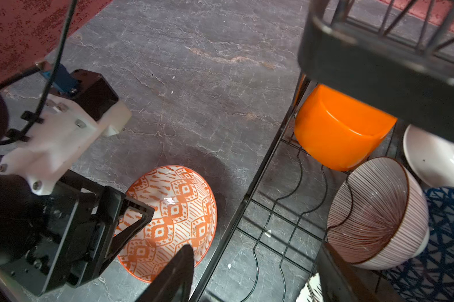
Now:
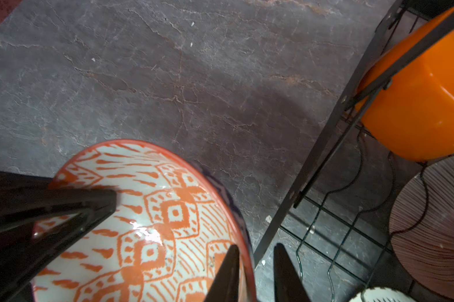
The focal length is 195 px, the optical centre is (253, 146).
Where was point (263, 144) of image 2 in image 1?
[228, 166]
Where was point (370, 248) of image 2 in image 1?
[316, 245]
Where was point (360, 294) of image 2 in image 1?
[307, 283]
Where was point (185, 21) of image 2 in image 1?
[167, 76]
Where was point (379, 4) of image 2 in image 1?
hidden
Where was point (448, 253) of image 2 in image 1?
[368, 239]
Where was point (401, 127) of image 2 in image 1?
[321, 145]
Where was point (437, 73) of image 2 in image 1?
[328, 106]
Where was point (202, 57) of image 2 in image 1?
[180, 101]
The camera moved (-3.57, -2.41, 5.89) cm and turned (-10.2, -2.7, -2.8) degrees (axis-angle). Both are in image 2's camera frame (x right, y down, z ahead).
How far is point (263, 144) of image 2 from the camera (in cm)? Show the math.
In image 1: (228, 166)
Lens distortion: small
Corrected for the turn = (228, 166) rotated by (10.2, 2.7, 2.8) degrees = (237, 130)
Parallax in x = 237 - 263 = -26 px
Pixels from centre = 237 - 253 = -16 px
Depth = (focal length * move right - pixels from centre * move ahead) / parallax = (195 * (-3.57) - (-16) * 5.89) / (-26) = (-696.15 - (-94.24)) / (-26) = -601.91 / (-26) = 23.2 cm
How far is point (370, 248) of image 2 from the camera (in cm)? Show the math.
In image 1: (316, 245)
Lens distortion: small, but non-square pixels can throw off triangulation
Depth by eye: about 21.0 cm
